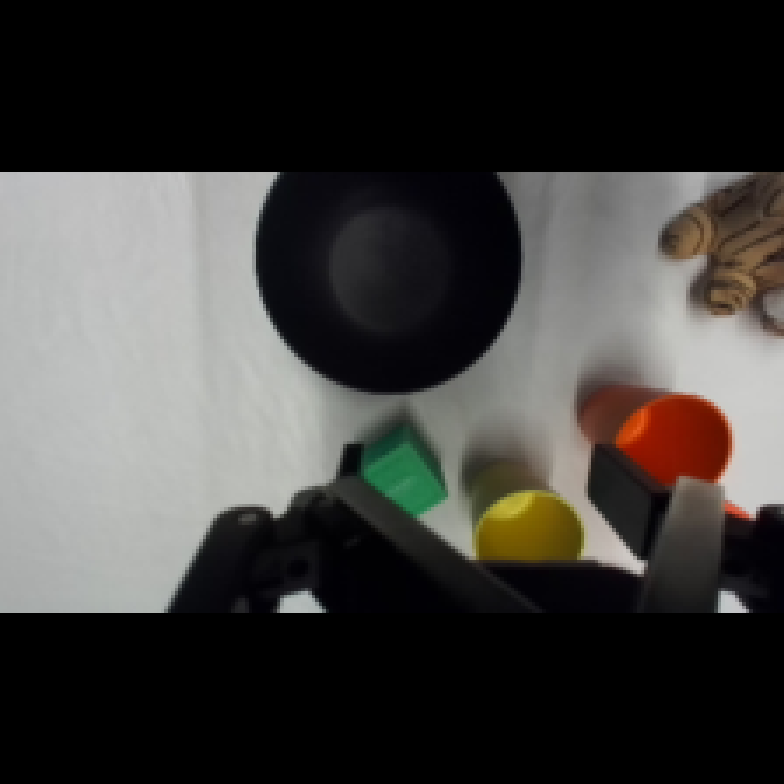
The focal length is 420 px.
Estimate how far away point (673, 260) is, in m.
0.33
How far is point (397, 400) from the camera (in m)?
0.36
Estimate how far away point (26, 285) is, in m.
0.34
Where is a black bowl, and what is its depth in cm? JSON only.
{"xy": [376, 281], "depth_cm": 33.6}
